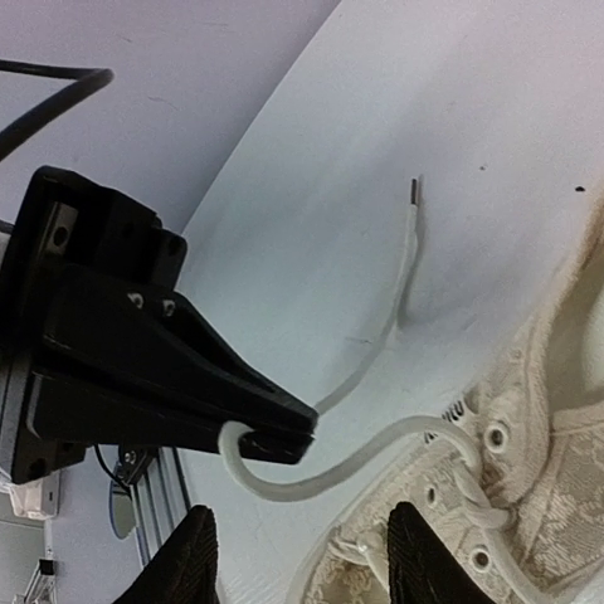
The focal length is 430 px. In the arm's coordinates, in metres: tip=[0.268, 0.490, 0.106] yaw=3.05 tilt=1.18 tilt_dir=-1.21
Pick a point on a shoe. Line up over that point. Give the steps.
Shoe: at (534, 478)
Going straight down, the gripper lands at: (491, 509)
Gap right in the image ≈ 0.042 m
Gap up in the image ≈ 0.006 m
Image right, in the arm's axes = (cos(yaw), sin(yaw)) = (cos(3.05), sin(3.05)) = (-0.996, 0.091)
Image up, in the arm's axes = (-sin(yaw), cos(yaw)) = (-0.091, -0.996)
Move = gap right × image right + gap up × image up = 0.042 × (-0.996, 0.091) + 0.006 × (-0.091, -0.996) = (-0.042, -0.002) m
Target = tip + move = (0.268, 0.490) + (-0.042, -0.002) = (0.226, 0.488) m
Distance to move = √((-0.042)² + (-0.002)²) = 0.042 m
Lined up before moving (within 0.02 m)? 0.042 ≥ 0.02, so no
